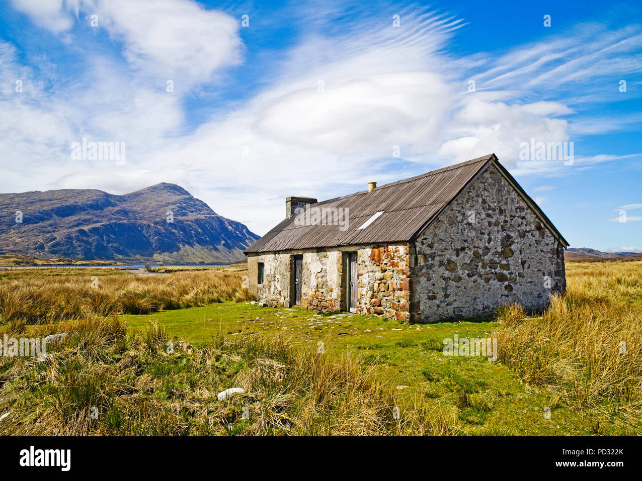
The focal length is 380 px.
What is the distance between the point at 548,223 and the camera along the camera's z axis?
529 inches

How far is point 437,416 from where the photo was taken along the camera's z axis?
399 centimetres

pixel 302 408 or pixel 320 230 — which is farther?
pixel 320 230

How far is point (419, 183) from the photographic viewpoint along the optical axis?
48.5 ft

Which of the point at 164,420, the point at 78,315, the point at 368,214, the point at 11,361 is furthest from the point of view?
the point at 368,214

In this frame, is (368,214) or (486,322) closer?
(486,322)

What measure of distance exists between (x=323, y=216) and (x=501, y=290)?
8.96m

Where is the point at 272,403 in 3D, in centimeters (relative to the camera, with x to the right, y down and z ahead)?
(-56, 192, 442)

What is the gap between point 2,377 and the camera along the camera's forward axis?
5265 millimetres

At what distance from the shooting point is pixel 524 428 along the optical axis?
4.13 meters

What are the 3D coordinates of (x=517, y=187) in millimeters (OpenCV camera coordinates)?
(6757, -1826, 12911)

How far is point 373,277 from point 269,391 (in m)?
7.74

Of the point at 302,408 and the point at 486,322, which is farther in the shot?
the point at 486,322

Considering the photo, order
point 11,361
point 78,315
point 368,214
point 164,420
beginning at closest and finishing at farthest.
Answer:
point 164,420
point 11,361
point 78,315
point 368,214

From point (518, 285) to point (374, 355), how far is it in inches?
315

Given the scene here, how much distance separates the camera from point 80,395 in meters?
4.44

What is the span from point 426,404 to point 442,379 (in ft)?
5.25

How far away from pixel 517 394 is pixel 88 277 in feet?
88.7

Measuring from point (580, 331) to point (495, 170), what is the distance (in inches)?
291

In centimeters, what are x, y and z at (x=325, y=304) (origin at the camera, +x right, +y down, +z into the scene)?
(16, 237, 1399)

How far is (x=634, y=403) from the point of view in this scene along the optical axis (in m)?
4.43

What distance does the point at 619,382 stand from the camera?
4911 millimetres
